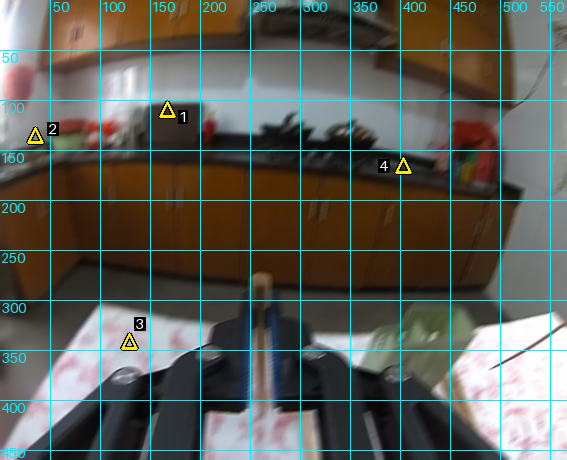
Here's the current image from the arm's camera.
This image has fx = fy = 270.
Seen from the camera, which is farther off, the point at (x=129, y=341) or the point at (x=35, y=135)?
The point at (x=35, y=135)
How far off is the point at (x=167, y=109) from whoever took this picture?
1.61 meters
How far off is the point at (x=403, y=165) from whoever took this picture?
1.82 meters
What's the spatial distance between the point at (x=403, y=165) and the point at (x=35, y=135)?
2.78 meters
